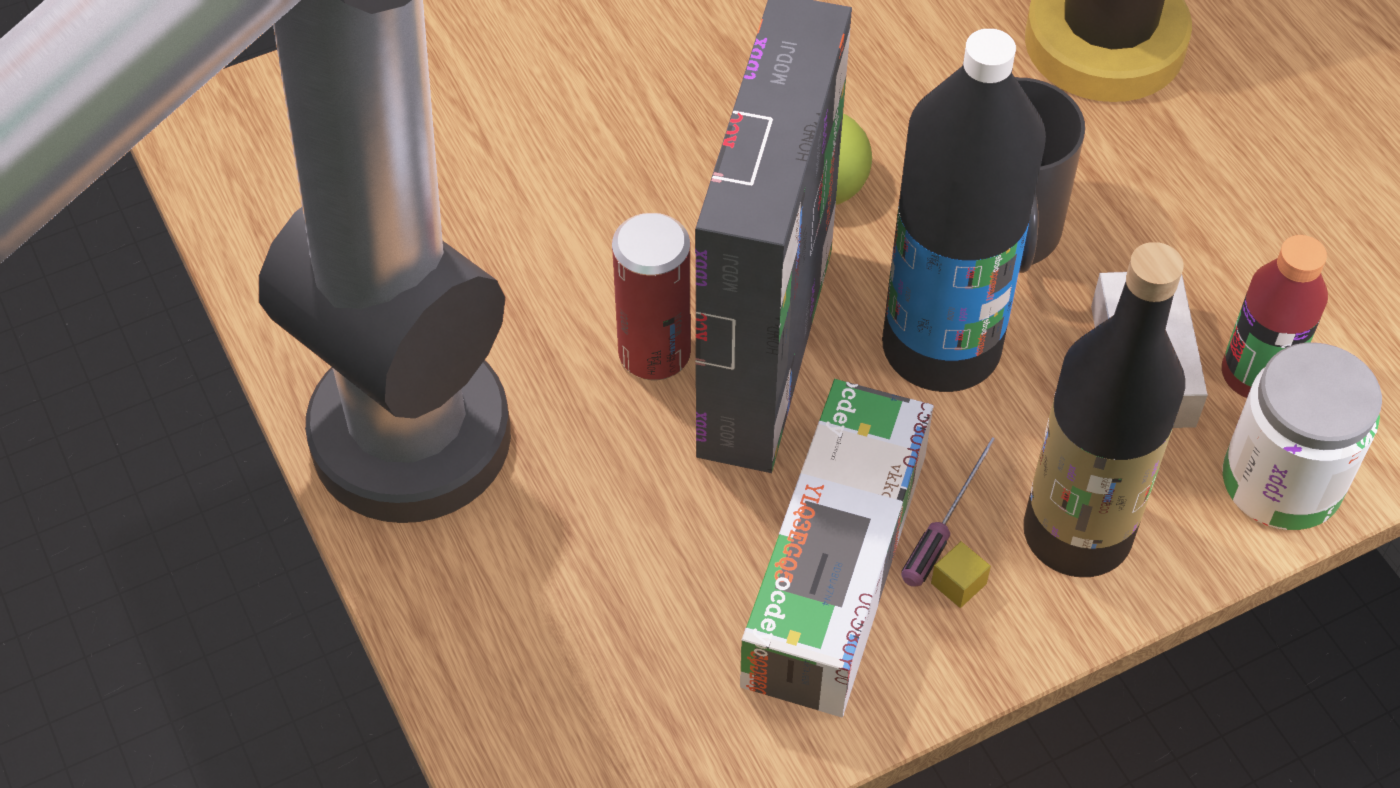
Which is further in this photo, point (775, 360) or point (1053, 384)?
point (1053, 384)

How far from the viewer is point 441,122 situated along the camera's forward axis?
5.433 feet

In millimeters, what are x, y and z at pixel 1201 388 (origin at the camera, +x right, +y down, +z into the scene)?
(349, -4, 1463)

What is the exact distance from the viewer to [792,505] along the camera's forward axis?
1.379 metres

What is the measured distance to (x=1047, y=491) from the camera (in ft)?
4.506

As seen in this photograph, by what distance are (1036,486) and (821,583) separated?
0.538ft

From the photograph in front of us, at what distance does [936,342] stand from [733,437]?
0.516ft

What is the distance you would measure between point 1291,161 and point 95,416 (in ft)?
4.576

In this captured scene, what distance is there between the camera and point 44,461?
2.362 m

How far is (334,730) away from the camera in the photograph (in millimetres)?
2178

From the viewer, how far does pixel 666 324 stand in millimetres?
1459

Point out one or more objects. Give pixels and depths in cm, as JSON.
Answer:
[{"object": "box", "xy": [768, 231], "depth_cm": 126.4}]

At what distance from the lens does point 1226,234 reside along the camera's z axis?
5.226ft

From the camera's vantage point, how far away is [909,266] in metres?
1.419

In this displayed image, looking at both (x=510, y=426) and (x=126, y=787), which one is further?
(x=126, y=787)

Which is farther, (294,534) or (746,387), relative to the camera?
(294,534)

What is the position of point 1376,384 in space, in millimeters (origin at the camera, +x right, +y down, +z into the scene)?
(443, -6, 1376)

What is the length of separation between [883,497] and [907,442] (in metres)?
0.047
